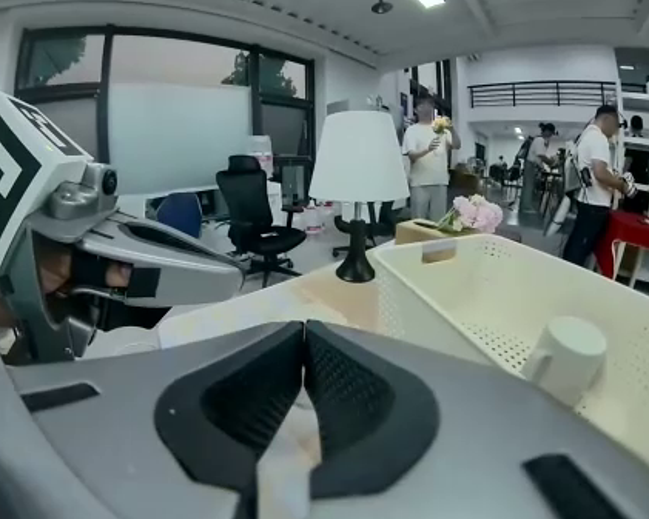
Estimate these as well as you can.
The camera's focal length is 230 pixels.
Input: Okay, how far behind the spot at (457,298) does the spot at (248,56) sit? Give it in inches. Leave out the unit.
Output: 67.3
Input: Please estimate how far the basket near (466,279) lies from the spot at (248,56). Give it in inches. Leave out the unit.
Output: 129.4
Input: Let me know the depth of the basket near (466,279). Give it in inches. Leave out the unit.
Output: 15.4
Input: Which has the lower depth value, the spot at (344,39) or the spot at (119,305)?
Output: spot at (119,305)
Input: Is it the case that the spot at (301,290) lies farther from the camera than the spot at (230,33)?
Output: Nope.
